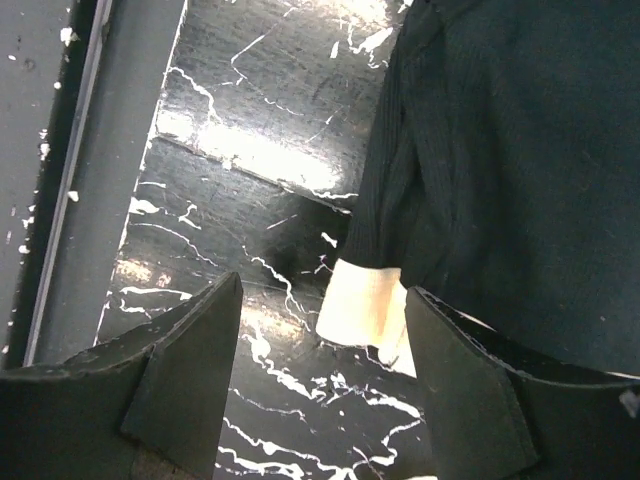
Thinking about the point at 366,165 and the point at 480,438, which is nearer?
the point at 480,438

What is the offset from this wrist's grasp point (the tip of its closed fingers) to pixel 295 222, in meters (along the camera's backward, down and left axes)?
(-0.024, -0.029, 0.011)

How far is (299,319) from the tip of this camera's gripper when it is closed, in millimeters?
39

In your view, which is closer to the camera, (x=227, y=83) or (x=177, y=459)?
(x=177, y=459)

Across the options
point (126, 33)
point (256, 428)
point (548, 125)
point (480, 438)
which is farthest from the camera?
point (256, 428)

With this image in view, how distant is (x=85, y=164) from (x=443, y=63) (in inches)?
6.32

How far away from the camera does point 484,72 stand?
138mm

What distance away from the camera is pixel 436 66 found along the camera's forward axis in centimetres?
14.1

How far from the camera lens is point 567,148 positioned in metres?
0.145

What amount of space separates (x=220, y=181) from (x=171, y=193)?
24 mm

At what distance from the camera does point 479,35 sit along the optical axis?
0.447 feet

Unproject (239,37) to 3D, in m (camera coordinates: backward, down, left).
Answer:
(-0.158, -0.084, 0.034)

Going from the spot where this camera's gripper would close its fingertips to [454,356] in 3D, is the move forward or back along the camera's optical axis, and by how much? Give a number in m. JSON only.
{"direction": "back", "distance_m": 0.058}

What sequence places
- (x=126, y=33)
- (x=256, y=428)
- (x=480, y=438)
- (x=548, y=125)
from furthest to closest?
(x=256, y=428), (x=126, y=33), (x=548, y=125), (x=480, y=438)

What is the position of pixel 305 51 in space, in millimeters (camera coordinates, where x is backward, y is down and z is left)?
(-158, -78, 7)

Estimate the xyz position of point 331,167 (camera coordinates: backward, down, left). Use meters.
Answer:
(-0.167, -0.033, -0.003)

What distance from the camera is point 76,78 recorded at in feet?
0.559

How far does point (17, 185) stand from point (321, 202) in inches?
5.55

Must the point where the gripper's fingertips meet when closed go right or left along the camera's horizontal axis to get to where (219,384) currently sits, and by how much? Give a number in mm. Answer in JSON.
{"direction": "left", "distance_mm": 31}

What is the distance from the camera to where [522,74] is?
14.0 centimetres

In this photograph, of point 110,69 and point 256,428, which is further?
point 256,428

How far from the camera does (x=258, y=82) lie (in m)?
0.162

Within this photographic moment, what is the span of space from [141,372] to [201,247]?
112 mm

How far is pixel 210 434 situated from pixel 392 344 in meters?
0.084

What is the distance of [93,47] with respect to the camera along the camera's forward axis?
167mm

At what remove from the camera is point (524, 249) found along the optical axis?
0.506 ft

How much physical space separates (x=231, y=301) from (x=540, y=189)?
122mm
